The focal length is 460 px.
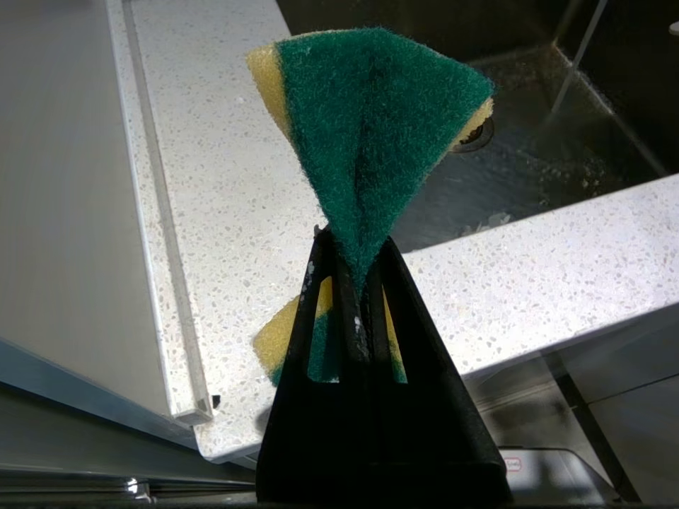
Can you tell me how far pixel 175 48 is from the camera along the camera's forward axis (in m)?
0.480

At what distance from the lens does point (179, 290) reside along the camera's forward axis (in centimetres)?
33.3

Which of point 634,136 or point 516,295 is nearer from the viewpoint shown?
point 516,295

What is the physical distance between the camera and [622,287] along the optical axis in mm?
351

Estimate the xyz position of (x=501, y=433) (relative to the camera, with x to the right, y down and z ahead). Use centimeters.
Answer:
(35.3, 39.5, 101.8)

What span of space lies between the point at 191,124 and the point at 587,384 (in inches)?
36.45

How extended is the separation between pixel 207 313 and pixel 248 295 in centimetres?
3.3

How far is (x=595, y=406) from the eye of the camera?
959mm

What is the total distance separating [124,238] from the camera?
0.991 feet

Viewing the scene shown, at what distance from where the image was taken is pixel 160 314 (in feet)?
1.030

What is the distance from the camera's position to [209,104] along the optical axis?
441 millimetres

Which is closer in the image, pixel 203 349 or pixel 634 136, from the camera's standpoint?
pixel 203 349

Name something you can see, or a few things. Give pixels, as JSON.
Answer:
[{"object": "green-yellow sponge", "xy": [375, 120]}]

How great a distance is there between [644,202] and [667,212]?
18 mm

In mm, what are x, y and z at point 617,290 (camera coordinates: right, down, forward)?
(205, 27, 350)

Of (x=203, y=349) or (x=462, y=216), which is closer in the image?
(x=203, y=349)

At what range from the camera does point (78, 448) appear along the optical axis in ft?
0.701

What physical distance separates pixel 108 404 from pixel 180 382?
78mm
